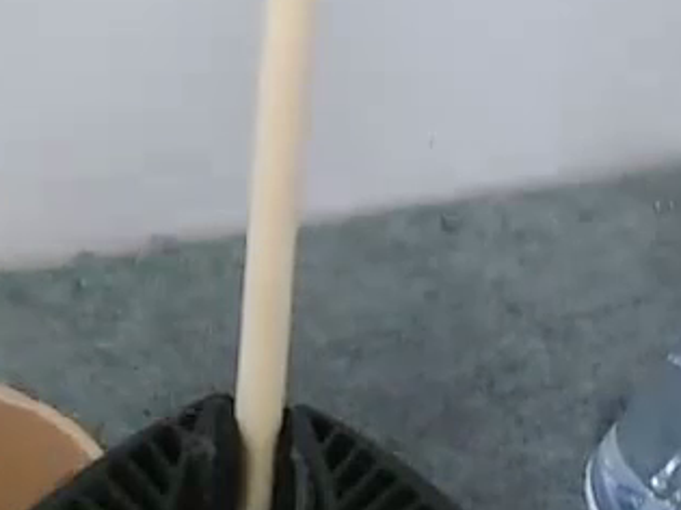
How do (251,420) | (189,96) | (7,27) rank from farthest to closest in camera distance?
(189,96), (7,27), (251,420)

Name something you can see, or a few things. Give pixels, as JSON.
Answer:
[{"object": "chopstick", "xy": [277, 50]}]

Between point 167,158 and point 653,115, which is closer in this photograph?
point 167,158

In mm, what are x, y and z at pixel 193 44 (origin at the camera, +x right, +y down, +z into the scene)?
(-52, -74, 342)

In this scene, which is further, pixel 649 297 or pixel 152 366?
pixel 649 297

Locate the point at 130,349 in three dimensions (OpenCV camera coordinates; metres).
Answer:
(-0.082, 0.037, 0.381)

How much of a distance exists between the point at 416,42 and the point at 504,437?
0.157 meters

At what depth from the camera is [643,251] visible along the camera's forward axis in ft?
1.472

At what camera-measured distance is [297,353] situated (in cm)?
39.1

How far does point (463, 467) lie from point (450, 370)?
0.043 meters

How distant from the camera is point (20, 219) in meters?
0.385

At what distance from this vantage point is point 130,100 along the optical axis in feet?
1.163

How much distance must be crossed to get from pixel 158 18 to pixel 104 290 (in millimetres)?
121

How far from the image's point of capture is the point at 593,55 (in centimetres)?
41.5

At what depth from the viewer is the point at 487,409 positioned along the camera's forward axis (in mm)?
386

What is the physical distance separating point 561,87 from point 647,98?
0.053 m

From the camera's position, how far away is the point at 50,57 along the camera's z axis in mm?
329

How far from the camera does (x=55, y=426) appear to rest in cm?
17.1
